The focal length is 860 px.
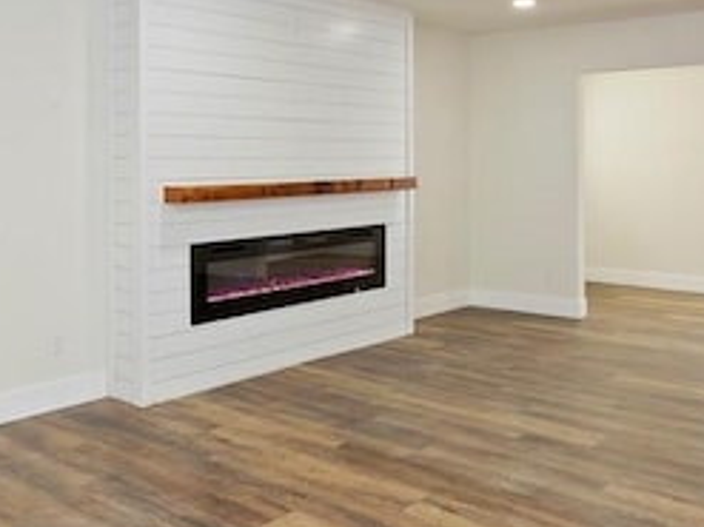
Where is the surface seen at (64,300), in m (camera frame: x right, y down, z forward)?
(-1.68, 0.20, 4.93)

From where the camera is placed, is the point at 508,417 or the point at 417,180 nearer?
the point at 508,417

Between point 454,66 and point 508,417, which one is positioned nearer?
point 508,417

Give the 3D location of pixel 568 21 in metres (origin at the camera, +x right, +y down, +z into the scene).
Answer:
(1.86, -2.12, 7.39)

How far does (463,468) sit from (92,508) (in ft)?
5.48

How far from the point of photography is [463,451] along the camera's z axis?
441 centimetres

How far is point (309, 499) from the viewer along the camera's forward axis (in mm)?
3768

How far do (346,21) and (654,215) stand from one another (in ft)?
15.8

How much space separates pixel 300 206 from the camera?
19.9 feet

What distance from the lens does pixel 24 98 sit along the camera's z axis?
4608 millimetres

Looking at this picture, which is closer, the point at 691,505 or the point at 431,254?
the point at 691,505

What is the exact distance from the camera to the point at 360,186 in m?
6.34

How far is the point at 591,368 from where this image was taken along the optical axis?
6103 millimetres

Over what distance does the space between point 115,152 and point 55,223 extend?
54cm

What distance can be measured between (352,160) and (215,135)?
144cm

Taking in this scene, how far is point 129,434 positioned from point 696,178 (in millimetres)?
6897

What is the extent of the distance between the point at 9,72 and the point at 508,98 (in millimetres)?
4903

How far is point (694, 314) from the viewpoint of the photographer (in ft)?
26.5

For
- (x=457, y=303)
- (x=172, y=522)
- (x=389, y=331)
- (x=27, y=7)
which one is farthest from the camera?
(x=457, y=303)

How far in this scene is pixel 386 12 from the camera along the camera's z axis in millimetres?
6559

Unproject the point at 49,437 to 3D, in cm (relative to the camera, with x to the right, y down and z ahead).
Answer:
(-155, 87, 444)

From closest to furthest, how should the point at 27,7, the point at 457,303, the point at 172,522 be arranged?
the point at 172,522, the point at 27,7, the point at 457,303

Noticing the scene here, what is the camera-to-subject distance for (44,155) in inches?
187
